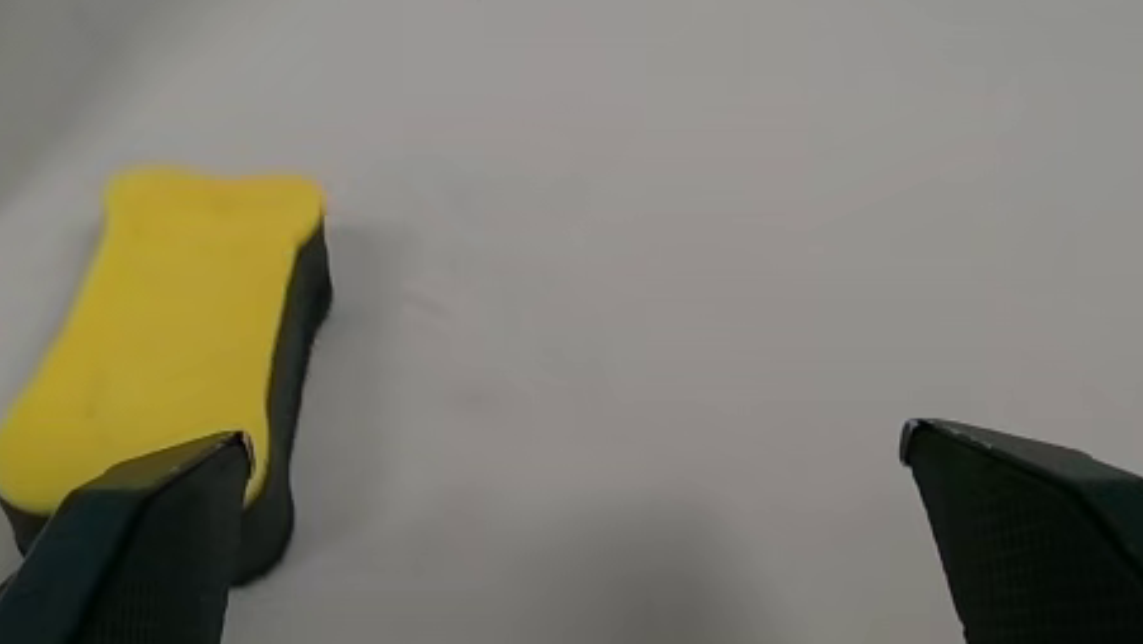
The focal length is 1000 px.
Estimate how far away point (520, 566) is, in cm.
13.0
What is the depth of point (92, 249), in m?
0.165
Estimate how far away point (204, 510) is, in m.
0.088
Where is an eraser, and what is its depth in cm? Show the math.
Position in the image: (168, 346)
Edge pixels: (55, 334), (303, 377)
Apparent span = sqrt((303 - 55)**2 + (377 - 334)**2) = 252 px
Actual span ~ 3.4 cm
Distance from the camera = focal length * actual span / apparent span = 1000 * 3.4 / 252 = 13.5 cm
